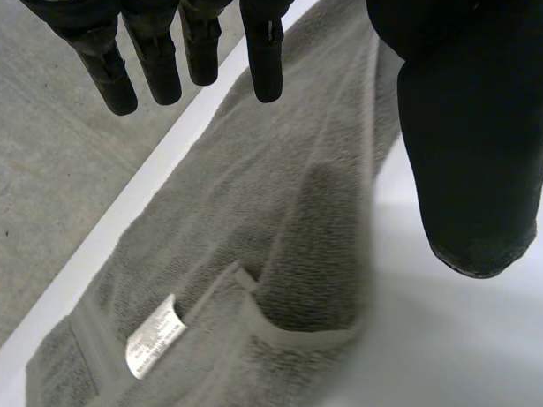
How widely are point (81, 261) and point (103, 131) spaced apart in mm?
244

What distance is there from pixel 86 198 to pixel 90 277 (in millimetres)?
196

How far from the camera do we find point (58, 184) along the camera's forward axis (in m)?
0.59

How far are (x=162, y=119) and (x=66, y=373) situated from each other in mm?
509

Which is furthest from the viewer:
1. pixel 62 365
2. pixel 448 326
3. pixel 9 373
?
pixel 9 373

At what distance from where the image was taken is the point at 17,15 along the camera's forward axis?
552 mm

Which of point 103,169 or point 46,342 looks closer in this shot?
point 46,342

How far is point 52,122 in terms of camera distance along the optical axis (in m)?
0.59

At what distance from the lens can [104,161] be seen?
0.64m

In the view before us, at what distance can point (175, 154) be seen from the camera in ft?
1.89

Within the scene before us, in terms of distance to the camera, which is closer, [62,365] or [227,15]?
[62,365]

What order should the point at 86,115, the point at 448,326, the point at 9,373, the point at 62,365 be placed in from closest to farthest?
the point at 448,326 → the point at 62,365 → the point at 9,373 → the point at 86,115

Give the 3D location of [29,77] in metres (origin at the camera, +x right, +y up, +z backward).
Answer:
(-0.397, 0.207, -0.564)

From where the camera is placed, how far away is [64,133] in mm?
599

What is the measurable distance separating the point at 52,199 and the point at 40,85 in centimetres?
19.1

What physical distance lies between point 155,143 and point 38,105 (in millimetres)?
204

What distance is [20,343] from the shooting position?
49.7cm

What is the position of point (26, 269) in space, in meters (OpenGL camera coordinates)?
(-0.407, -0.110, -0.568)

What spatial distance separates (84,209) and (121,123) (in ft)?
0.58

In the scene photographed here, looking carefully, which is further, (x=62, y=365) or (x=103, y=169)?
(x=103, y=169)

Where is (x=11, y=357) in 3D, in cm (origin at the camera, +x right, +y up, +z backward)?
(-37.3, -22.0, -49.0)

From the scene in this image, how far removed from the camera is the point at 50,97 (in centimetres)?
58.4

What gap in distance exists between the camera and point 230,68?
695 mm
